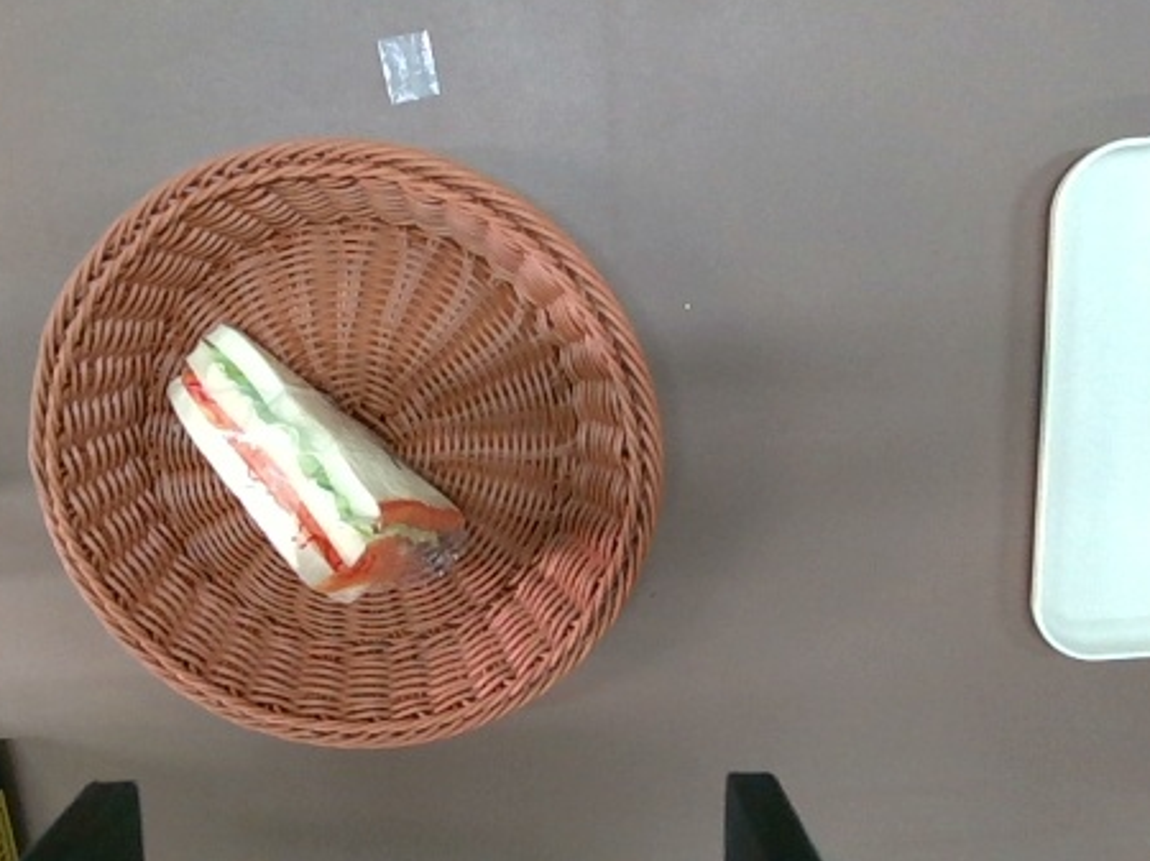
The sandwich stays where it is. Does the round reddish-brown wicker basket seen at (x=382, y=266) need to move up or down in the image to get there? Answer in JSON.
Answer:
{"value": "down"}
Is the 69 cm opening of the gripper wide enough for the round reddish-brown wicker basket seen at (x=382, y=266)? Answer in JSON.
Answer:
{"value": true}
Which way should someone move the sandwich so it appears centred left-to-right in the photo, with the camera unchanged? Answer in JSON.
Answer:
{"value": "right"}
